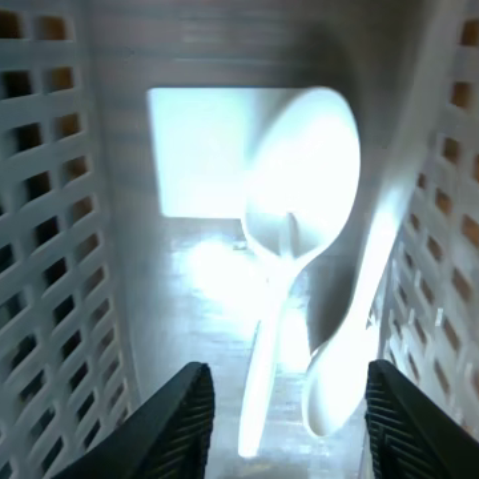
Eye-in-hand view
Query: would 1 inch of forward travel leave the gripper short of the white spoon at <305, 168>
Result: yes
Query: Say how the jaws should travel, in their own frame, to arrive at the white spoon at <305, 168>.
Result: 0.7 centimetres to the right, 3.3 centimetres up, 6.5 centimetres forward
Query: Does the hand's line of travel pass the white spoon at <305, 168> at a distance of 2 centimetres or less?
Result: no
